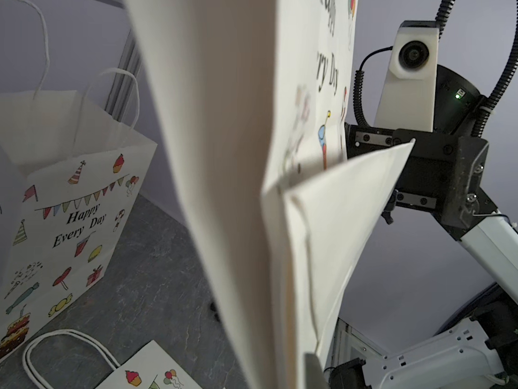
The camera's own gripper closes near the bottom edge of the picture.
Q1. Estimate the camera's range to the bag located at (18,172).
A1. The depth of the bag located at (18,172) is 297mm.

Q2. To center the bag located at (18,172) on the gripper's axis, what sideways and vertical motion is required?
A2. To center the bag located at (18,172) on the tool axis, the gripper moves 252mm to the left and 28mm down.

